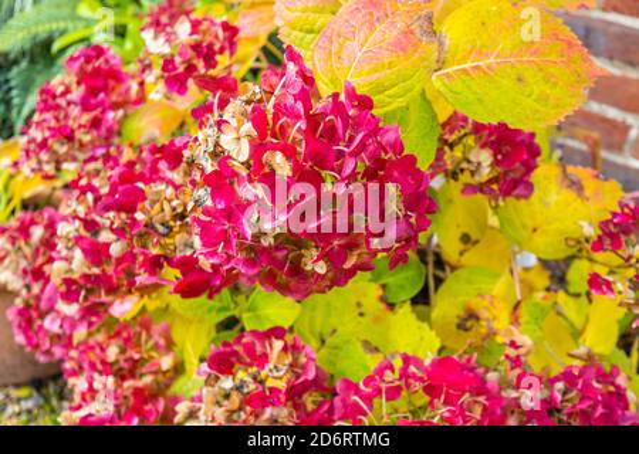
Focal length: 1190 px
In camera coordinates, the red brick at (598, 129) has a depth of 241 cm.
